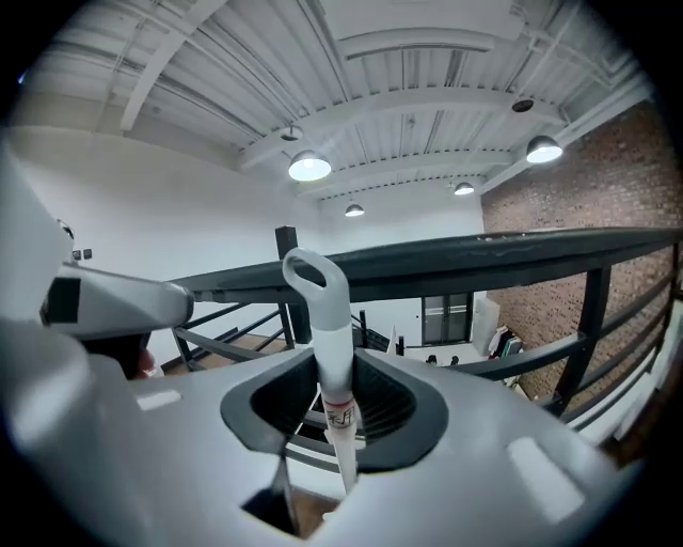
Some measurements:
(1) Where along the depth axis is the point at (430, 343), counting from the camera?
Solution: 5.31 metres
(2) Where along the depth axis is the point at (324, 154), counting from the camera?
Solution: 2.91 metres
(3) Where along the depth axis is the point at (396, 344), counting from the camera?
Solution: 4.58 metres
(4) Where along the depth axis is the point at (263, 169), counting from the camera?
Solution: 2.89 metres
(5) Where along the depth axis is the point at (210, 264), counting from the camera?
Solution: 1.95 metres
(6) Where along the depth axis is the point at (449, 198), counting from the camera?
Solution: 4.55 metres
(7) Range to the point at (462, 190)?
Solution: 3.33 metres
